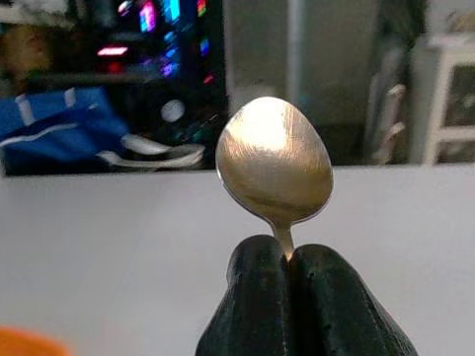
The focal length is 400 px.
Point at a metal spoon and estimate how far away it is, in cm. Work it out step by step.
Position in the image: (276, 175)
Edge pixels: (231, 118), (320, 210)
Apparent size = sqrt((320 - 231)^2 + (210 - 118)^2) = 128 px
Real size ≈ 4.1 cm
Distance = focal length * real size / apparent size = 400 * 4.1 / 128 = 12.8 cm
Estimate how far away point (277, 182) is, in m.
0.12
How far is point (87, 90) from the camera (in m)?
0.80
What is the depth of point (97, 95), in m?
0.79
